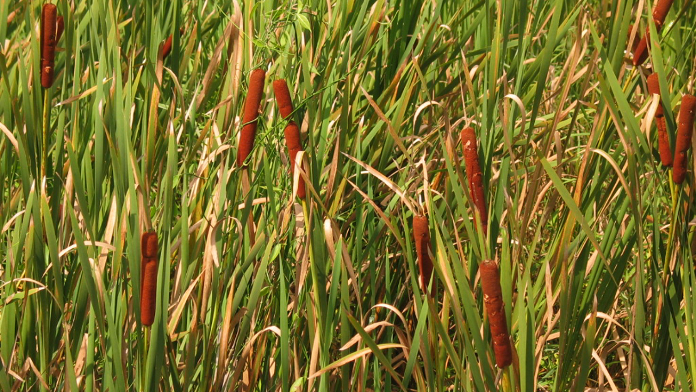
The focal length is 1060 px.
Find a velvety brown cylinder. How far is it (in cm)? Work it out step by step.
Position in the image: (290, 127)
Edge pixels: (279, 78), (303, 198)
Size in pixels = √((303 − 279)² + (198 − 78)²) = 122 px
Actual size ≈ 18.5 cm
Depth = focal length × actual size / size in pixels = 1060 × 18.5 / 122 = 160.7 cm
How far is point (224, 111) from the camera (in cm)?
205.3
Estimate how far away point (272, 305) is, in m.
1.94
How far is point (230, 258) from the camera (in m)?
1.92
